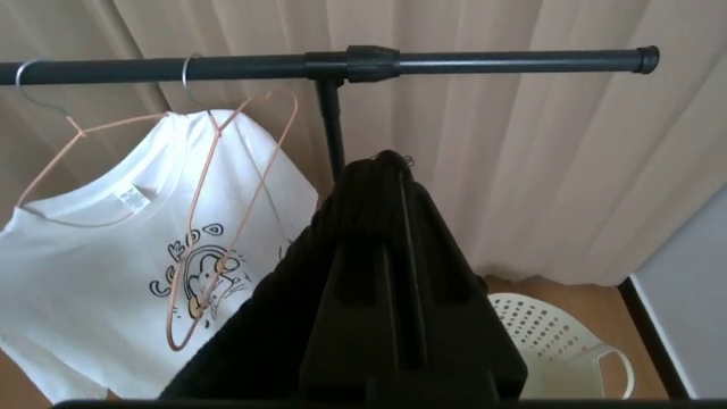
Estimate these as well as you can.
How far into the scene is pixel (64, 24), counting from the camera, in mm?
~729 mm.
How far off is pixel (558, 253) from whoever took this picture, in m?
~1.304 m.
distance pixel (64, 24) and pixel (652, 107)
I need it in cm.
~124.7 cm.
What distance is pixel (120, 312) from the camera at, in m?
~0.605 m.
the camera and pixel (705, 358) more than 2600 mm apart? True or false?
False.
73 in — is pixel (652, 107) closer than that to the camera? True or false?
True.
